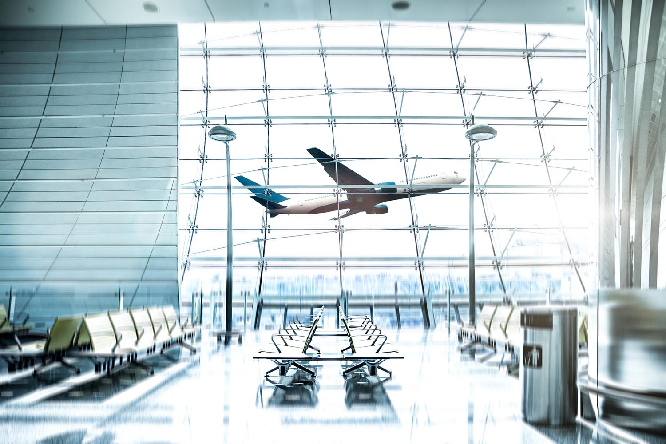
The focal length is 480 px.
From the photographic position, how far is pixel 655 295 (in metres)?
3.90

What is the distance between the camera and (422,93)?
13.1m

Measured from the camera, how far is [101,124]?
41.4 feet

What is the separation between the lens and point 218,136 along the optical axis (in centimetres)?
885

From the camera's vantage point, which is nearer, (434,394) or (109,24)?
(434,394)

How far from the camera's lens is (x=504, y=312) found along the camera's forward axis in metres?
7.43

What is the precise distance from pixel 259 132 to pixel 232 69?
2.05m

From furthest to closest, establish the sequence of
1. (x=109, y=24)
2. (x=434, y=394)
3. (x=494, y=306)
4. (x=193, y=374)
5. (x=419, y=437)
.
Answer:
(x=109, y=24), (x=494, y=306), (x=193, y=374), (x=434, y=394), (x=419, y=437)

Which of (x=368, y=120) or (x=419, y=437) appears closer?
(x=419, y=437)

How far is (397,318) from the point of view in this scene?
1137 cm

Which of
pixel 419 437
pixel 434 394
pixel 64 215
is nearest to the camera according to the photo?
pixel 419 437

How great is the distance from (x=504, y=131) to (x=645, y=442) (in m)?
10.8

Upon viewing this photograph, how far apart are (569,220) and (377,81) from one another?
20.8ft

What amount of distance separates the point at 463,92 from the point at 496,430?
36.3 feet

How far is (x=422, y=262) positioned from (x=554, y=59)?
7090mm

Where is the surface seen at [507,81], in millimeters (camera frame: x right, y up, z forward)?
(4845, 3884, 13438)

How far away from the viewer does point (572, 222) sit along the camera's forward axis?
1288 centimetres

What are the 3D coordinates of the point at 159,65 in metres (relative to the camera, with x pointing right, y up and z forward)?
(-4.57, 4.13, 12.74)

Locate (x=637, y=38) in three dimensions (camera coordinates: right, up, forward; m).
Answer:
(2.69, 1.62, 4.28)

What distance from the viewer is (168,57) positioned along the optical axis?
41.8 feet

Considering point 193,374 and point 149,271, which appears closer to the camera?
point 193,374

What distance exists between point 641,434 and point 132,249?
35.9 feet

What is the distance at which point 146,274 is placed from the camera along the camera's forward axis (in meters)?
11.7
